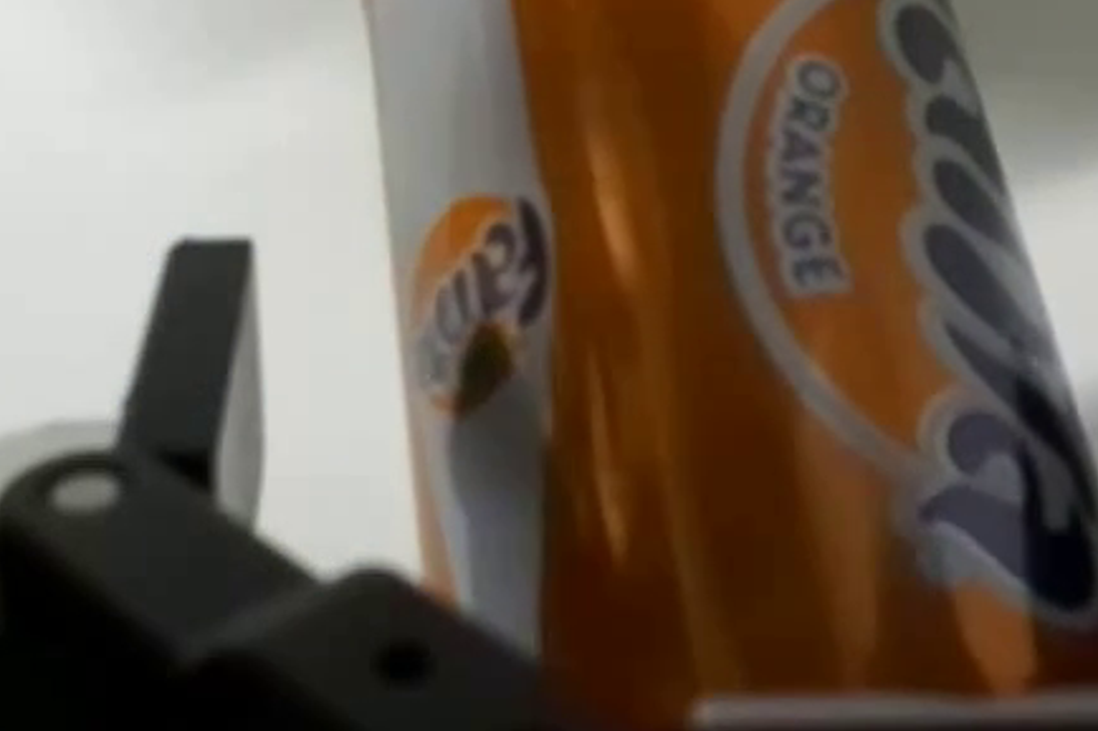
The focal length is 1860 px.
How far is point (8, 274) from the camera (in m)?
0.256
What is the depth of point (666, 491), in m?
0.138
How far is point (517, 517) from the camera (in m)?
0.144
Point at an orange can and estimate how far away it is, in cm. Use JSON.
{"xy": [755, 481], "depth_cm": 13.7}
